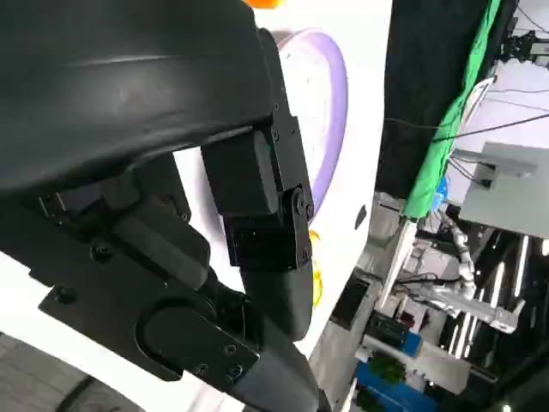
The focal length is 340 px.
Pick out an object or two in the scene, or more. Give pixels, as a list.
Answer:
- plate (330, 112)

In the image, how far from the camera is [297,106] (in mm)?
302
